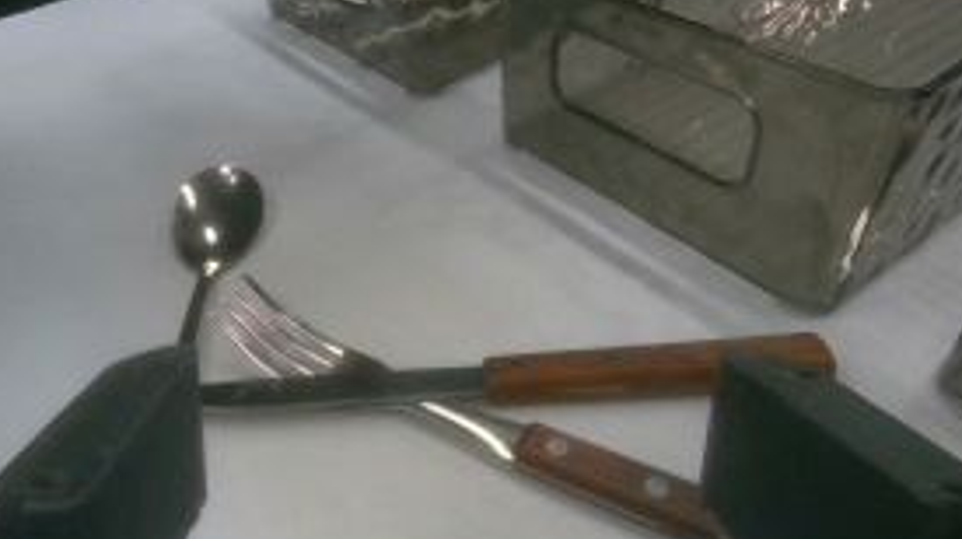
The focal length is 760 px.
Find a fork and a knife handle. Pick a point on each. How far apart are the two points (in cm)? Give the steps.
Fork: at (288, 348), depth ≈ 25.1 cm
Knife handle: at (676, 365), depth ≈ 21.5 cm
Offset in the image plane ≈ 11.5 cm
Depth offset = 25.1 − 21.5 = 3.6 cm
Straight-line distance = √(offset in the image plane² + depth offset²) = √(11.5² + 3.6²) = 12.1 cm
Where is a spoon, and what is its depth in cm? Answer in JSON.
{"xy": [218, 211], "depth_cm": 29.3}
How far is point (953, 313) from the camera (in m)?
0.231
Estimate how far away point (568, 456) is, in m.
0.199
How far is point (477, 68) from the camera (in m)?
0.361
